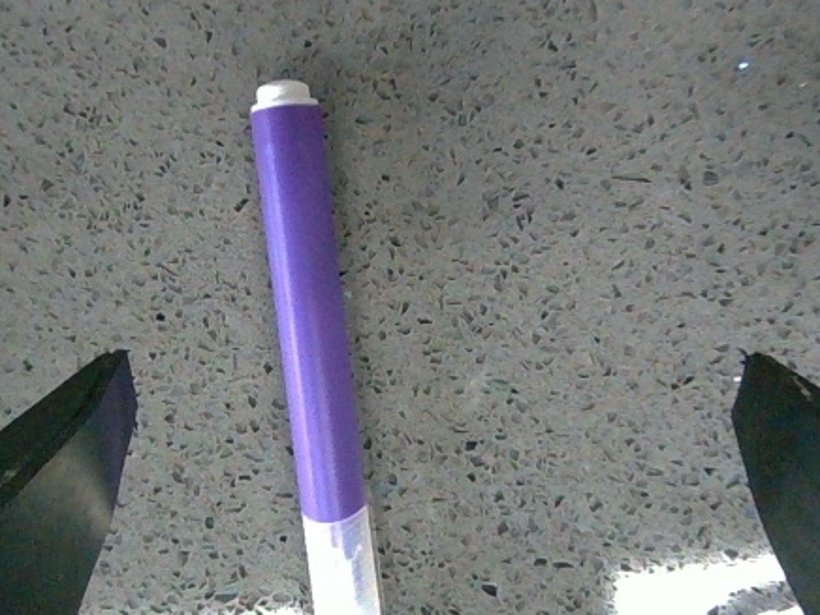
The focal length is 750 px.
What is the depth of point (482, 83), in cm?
16.8
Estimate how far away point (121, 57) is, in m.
0.174
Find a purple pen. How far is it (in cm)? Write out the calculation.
Pixel: (309, 356)
Opposite edges: (285, 377), (352, 368)
Apparent size = √((352 − 285)² + (377 − 368)²) = 68 px
Real size ≈ 1.5 cm
Distance = focal length × real size / apparent size = 750 × 1.5 / 68 = 16.5 cm
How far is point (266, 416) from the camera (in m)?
0.176
